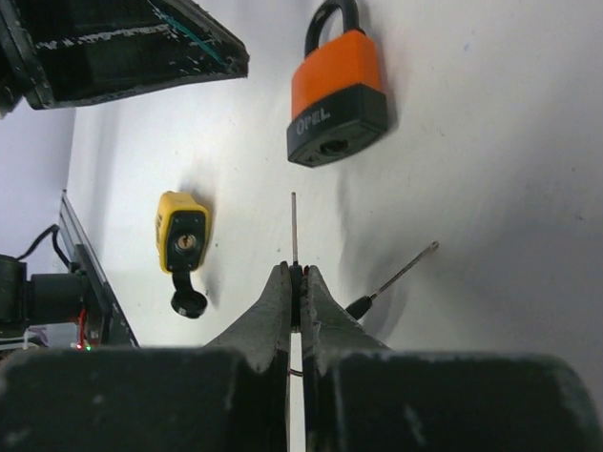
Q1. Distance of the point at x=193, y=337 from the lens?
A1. From the viewpoint of this photo, the point at x=193, y=337 is 29.3 centimeters away.

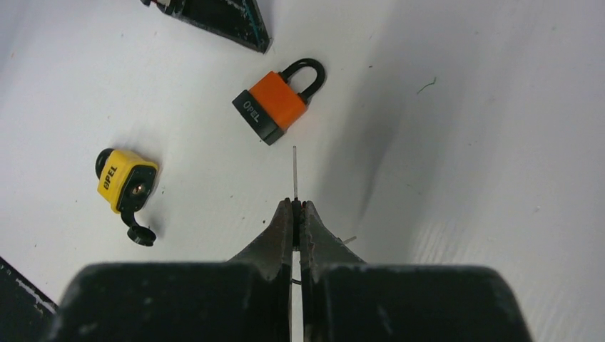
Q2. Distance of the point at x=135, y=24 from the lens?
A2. From the viewpoint of this photo, the point at x=135, y=24 is 31.2 centimeters away.

